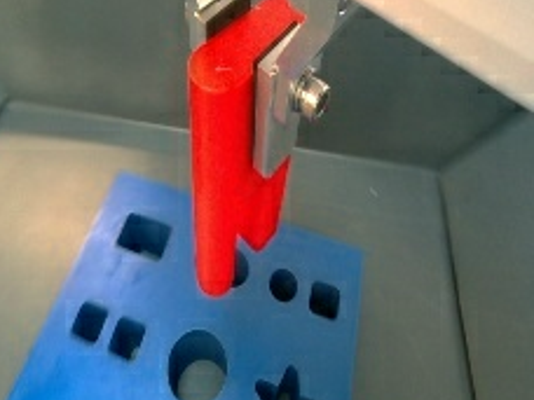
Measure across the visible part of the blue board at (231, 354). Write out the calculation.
Physical span: about 23.4 cm
Edge pixels: (38, 338), (353, 365)
Span in pixels = sqrt((353 - 38)^2 + (365 - 338)^2) = 316 px
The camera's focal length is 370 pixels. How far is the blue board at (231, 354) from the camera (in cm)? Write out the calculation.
Distance from the camera = focal length * physical span / span in pixels = 370 * 23.4 / 316 = 27.4 cm
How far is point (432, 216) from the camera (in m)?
0.381
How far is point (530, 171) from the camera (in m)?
0.316
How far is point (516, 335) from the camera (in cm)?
28.4
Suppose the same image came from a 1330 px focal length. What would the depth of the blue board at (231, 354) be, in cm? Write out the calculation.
Distance from the camera = focal length * physical span / span in pixels = 1330 * 23.4 / 316 = 98.5 cm
